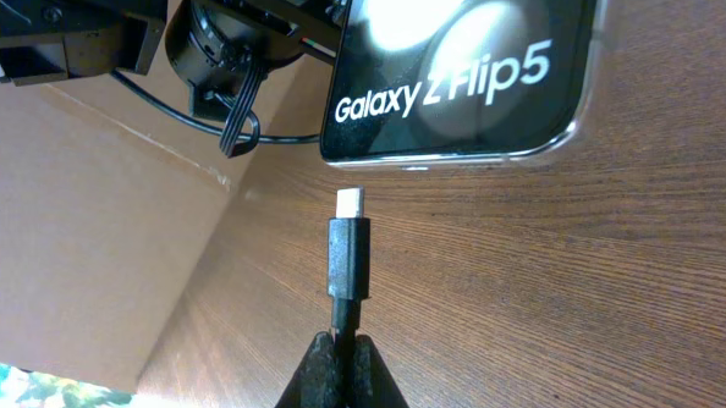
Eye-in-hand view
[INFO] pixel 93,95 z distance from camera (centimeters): 60.4
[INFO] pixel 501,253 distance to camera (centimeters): 23.6
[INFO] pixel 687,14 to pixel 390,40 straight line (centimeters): 21.5
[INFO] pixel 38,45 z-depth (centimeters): 16.1
